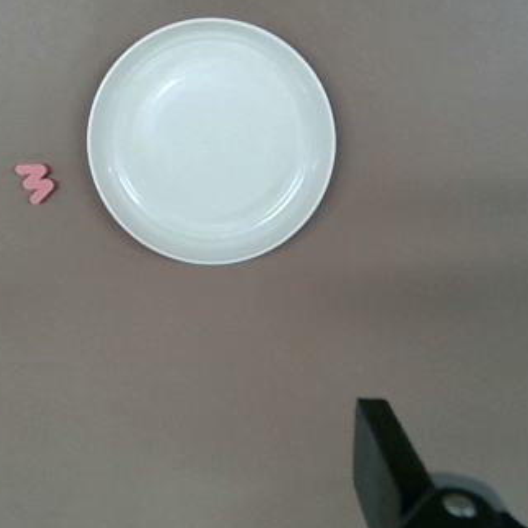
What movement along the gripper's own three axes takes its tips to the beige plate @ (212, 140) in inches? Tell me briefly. 0.5 inches right, 2.0 inches up and 14.6 inches forward from the fingertips.
